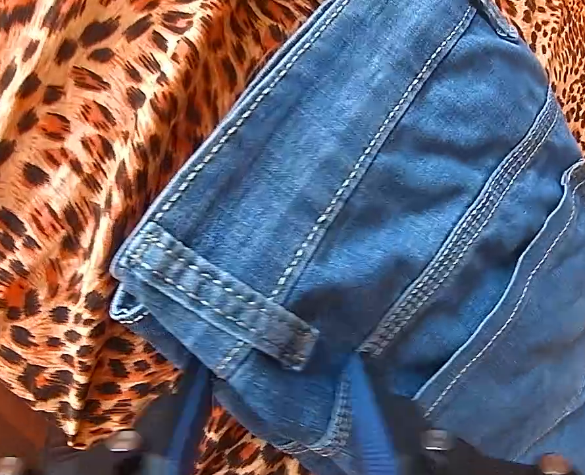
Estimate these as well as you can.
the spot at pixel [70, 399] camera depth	14.1 cm
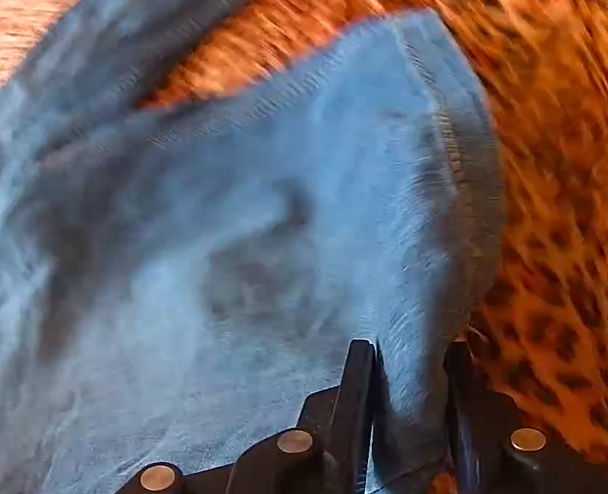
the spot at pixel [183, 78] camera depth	27.5 cm
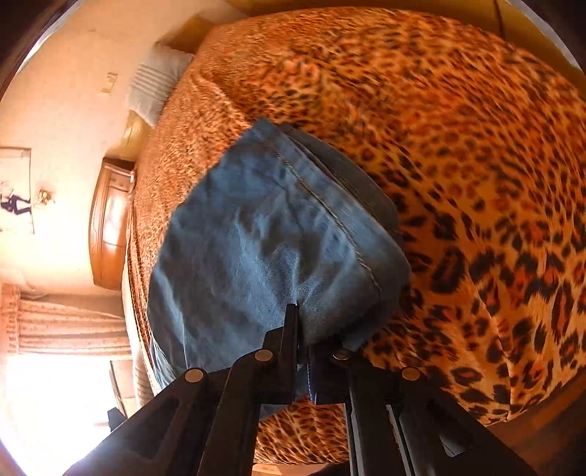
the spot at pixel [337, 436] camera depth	14.4 cm
